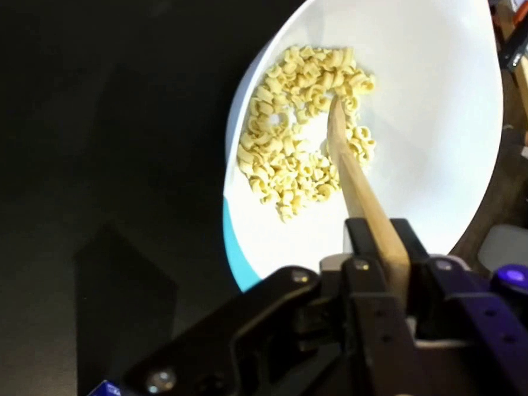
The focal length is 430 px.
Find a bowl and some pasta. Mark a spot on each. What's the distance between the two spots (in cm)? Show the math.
Bowl: pixel (430, 103), depth ~ 46.1 cm
Pasta: pixel (281, 157), depth ~ 47.4 cm
Gap across the image ~ 16.8 cm
Depth gap = 47.4 - 46.1 = 1.3 cm
Total distance = sqrt(gap across the image**2 + depth gap**2) = sqrt(16.8**2 + 1.3**2) = 16.9 cm
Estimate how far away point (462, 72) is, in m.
0.421
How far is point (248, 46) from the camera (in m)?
0.441
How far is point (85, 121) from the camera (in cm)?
39.0
